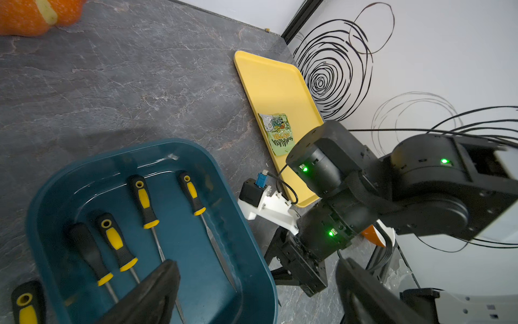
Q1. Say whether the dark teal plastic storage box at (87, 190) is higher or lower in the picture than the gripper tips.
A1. Higher

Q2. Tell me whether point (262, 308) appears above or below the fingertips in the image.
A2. Below

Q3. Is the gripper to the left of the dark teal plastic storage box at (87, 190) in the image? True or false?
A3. False

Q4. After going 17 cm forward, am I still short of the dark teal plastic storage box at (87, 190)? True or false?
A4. False

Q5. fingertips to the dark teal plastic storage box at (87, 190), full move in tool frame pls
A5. 18.0 cm left, 2.2 cm down, 9.7 cm forward

